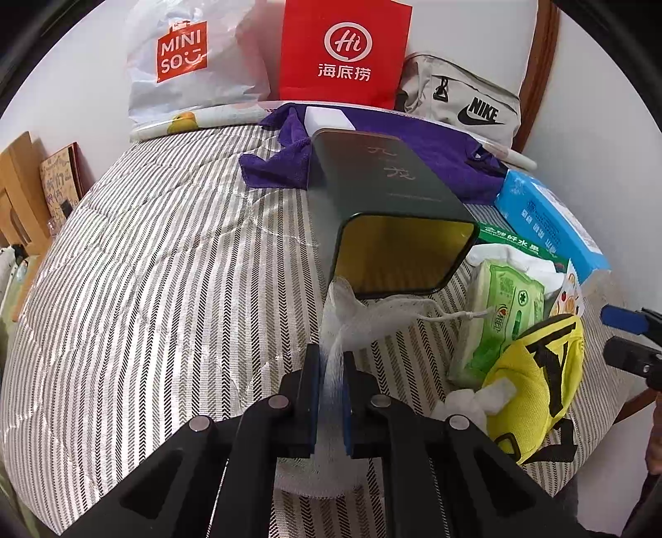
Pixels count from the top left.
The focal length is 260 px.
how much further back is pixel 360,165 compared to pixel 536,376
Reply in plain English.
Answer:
52 mm behind.
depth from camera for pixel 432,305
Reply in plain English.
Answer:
153 mm from the camera.
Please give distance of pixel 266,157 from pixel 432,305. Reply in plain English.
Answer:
roughly 236 mm
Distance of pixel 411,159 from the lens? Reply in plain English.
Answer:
150 mm.
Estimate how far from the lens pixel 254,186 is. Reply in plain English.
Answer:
215 mm or so.
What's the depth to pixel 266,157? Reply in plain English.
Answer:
That's 259 mm.
